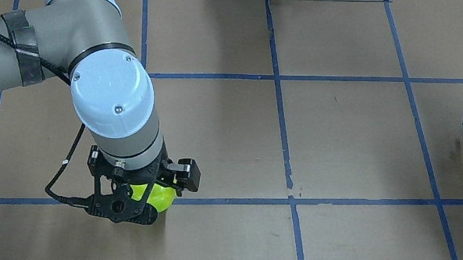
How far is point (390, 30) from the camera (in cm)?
104.7
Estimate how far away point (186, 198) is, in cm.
85.8
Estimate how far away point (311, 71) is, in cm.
99.2
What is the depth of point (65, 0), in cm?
58.1
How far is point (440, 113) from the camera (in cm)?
95.5
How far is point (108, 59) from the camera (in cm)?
52.3
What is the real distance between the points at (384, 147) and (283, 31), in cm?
28.7
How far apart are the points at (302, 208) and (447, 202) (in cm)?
23.6
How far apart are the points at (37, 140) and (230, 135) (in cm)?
32.2
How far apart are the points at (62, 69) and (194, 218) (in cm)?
35.9
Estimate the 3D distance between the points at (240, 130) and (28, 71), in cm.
44.8
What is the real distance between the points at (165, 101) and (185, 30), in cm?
16.6
